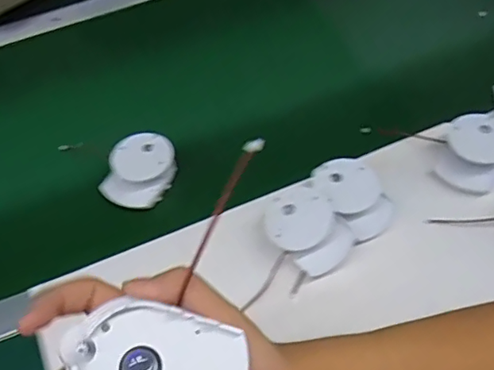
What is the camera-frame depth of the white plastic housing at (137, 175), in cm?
56.1
